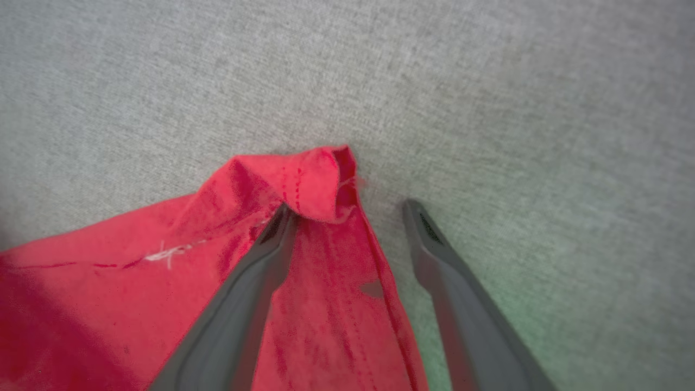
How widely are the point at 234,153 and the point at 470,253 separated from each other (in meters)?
0.09

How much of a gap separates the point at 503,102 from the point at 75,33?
0.17 meters

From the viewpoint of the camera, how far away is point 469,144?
8.3 centimetres

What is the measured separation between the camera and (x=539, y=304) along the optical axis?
83 millimetres

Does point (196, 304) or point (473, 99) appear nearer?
point (473, 99)

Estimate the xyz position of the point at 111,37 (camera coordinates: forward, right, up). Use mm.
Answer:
(106, -98, 64)

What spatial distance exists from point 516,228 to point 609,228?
2.8cm

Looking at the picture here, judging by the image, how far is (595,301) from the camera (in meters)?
0.08

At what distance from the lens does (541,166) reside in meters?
0.08

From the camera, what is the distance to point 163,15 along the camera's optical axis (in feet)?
0.33

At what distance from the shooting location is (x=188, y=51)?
0.10m

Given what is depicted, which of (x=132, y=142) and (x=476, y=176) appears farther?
(x=132, y=142)

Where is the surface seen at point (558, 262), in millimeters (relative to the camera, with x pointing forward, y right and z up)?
(81, 67, -22)

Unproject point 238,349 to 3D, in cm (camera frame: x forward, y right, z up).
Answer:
(5.8, -2.4, -3.5)

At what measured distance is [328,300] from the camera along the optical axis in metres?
0.09

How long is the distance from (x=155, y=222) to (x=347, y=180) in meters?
0.08

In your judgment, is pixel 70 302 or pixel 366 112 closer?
pixel 366 112

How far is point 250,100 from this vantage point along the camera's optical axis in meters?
0.10

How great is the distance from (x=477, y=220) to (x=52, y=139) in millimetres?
181

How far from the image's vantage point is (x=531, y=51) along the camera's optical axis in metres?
0.08

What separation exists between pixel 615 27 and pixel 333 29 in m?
0.09
